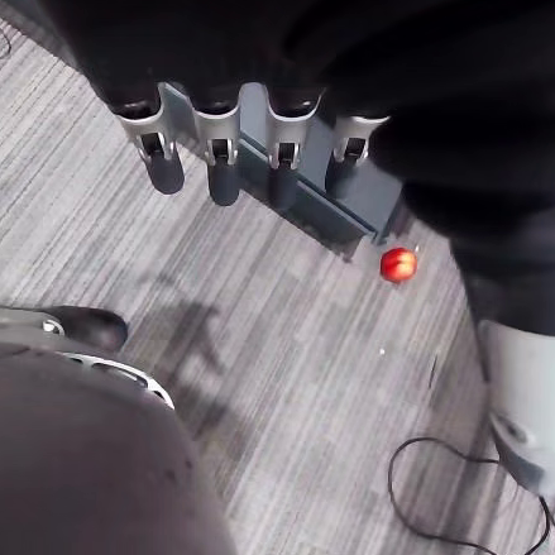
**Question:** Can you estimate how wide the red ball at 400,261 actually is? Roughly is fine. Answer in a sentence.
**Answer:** The real-world width of the red ball at 400,261 is close to 6 centimetres.

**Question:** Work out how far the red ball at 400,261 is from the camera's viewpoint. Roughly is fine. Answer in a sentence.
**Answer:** The z-distance from the camera to the red ball at 400,261 is 72 centimetres.

